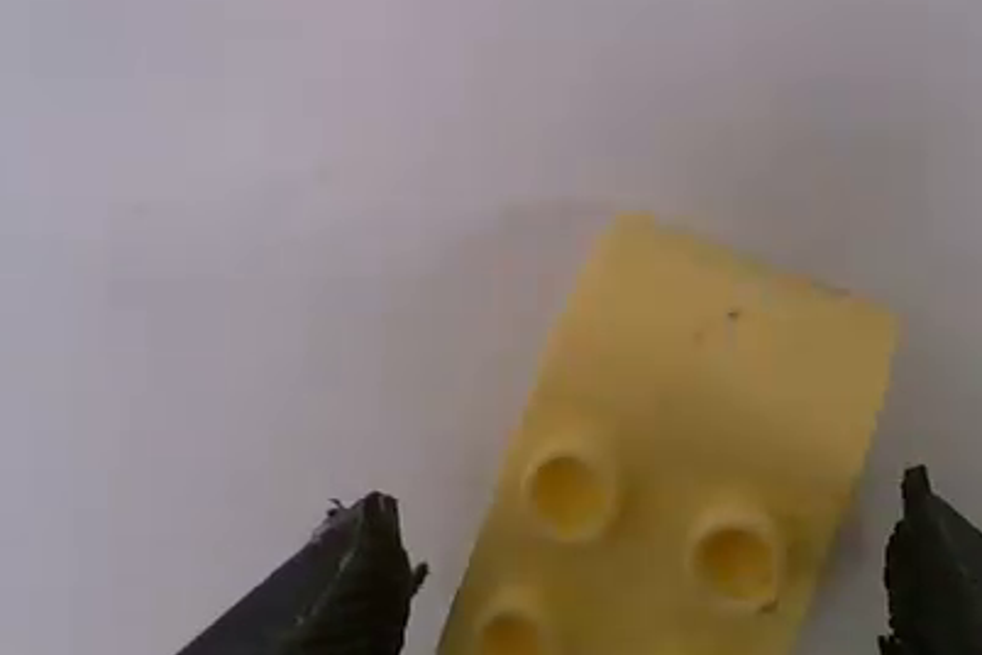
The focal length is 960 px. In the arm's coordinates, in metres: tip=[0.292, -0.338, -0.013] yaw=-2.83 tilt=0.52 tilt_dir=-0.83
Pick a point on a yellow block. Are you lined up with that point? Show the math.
Yellow block: pixel (712, 372)
Spot straight below the gripper: (641, 551)
Gap right in the picture ≈ 0.008 m
Gap up in the picture ≈ 0.019 m
Picture right, in the arm's axes = (cos(yaw), sin(yaw)) = (cos(-2.83), sin(-2.83)) = (-0.952, -0.307)
Picture up, in the arm's axes = (-sin(yaw), cos(yaw)) = (0.307, -0.952)
Move = gap right · picture right + gap up · picture up = 0.008 · (-0.952, -0.307) + 0.019 · (0.307, -0.952) = (-0.002, -0.021) m
Goal = tip + move = (0.292, -0.338) + (-0.002, -0.021) = (0.290, -0.359) m
Distance to move = √((-0.002)² + (-0.021)²) = 0.021 m
Lined up (within 0.02 m)? 0.021 ≥ 0.02, so no
